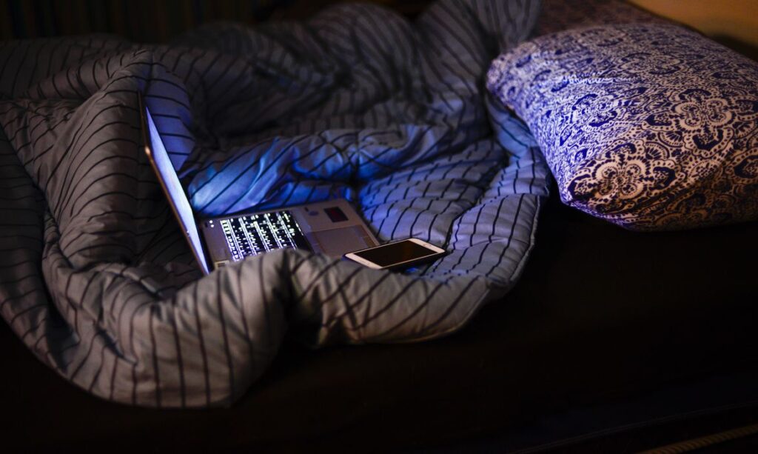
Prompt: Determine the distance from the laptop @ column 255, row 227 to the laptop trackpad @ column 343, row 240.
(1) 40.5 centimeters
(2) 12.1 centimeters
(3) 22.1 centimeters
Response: 2

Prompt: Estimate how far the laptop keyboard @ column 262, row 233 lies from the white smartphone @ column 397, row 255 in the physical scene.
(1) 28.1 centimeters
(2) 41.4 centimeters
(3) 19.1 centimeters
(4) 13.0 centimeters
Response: 3

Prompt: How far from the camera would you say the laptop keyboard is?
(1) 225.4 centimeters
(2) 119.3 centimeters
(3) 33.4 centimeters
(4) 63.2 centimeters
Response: 2

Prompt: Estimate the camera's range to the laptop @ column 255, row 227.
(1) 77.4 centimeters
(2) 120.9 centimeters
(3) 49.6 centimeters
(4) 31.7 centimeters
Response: 2

